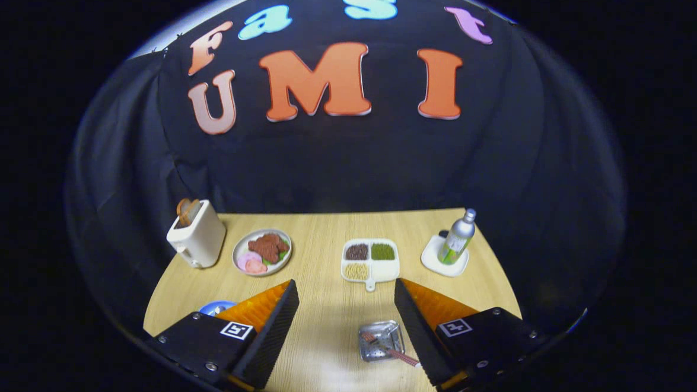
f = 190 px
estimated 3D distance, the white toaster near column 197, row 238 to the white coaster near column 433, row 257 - 69.7 centimeters
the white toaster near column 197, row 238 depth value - 43.8 centimeters
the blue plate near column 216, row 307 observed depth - 33.0 centimeters
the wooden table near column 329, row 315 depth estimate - 36.0 centimeters
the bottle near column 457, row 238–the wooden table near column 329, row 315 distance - 36.2 centimeters
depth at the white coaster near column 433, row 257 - 48.8 centimeters
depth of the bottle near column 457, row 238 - 39.7 centimeters
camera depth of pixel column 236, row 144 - 67.2 centimeters
